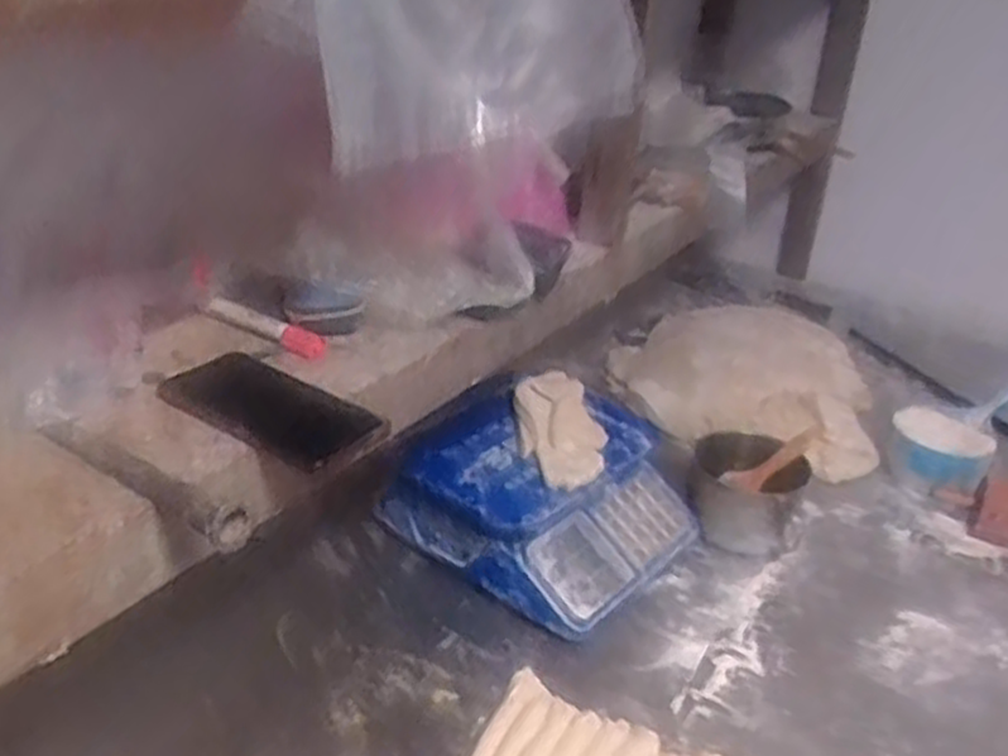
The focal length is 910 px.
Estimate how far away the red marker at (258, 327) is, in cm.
76.5
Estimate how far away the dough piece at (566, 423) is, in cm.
111.3
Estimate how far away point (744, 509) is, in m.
1.061
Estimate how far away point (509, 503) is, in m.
1.035
